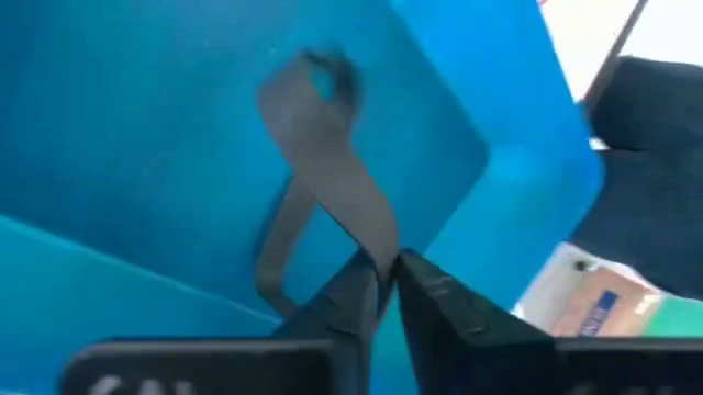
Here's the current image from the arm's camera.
finger alignment to the bin located at 165,143: 83 mm to the left; 30 mm up.
end effector to the bin located at 165,143 axial: 39 mm.
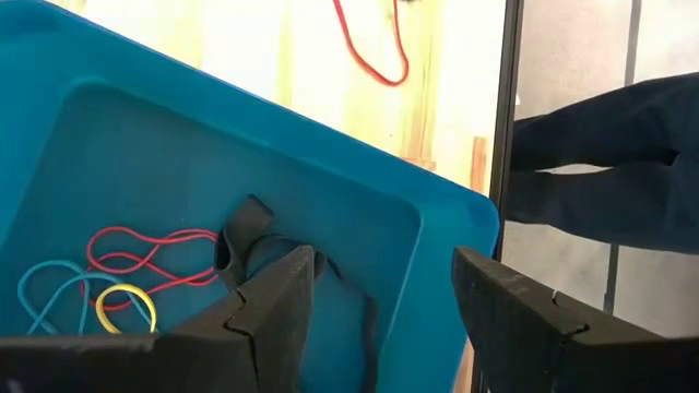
end effector to the bin located at 360,207 axial: 137 mm.
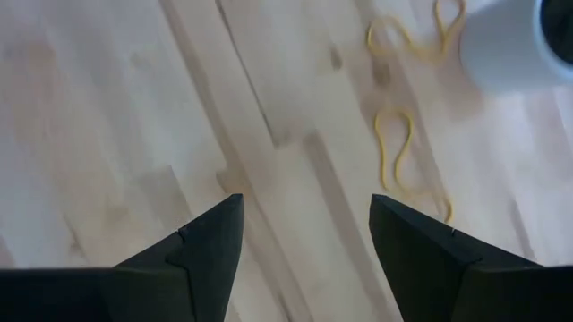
end effector to the white pot located at 519,45 axial: 157 mm.
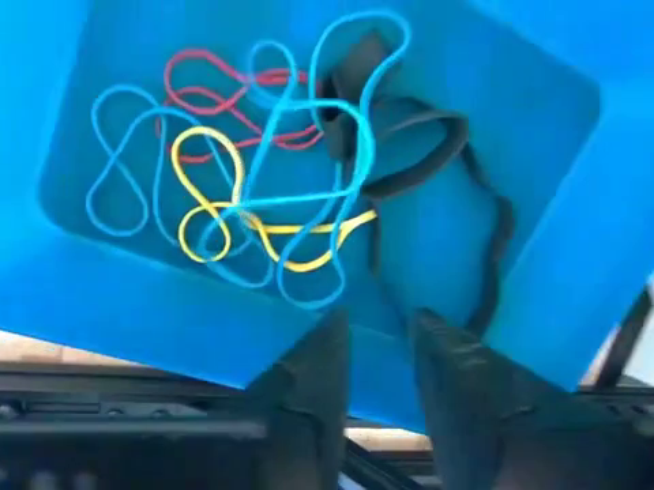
end effector to the bin located at 12,259 axial: 57 mm.
